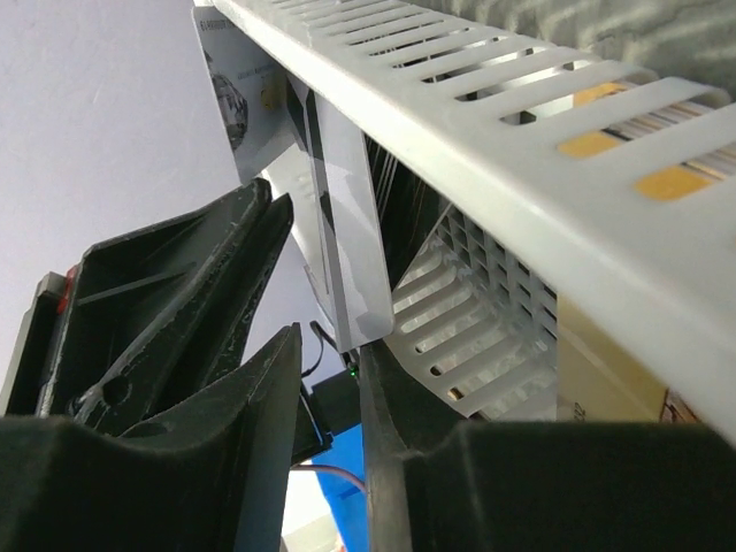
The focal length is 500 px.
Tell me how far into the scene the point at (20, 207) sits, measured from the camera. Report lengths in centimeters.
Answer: 64.6 centimeters
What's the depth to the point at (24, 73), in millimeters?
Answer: 596 millimeters
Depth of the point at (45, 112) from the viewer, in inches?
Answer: 24.3 inches
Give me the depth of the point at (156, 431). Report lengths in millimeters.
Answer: 70 millimeters
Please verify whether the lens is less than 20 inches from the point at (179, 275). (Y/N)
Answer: Y
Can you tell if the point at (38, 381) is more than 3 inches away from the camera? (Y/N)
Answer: Y
